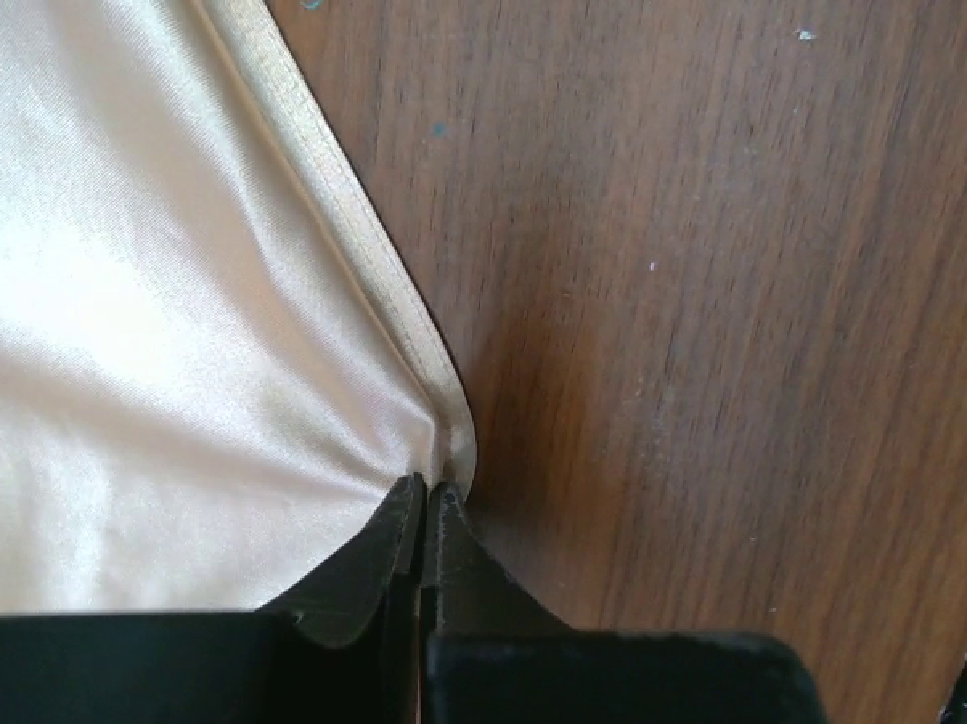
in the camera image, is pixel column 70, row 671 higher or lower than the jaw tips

lower

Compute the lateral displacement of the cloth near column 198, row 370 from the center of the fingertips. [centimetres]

left by 5.7 cm

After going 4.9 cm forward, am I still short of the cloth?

no

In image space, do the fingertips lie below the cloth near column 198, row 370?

yes

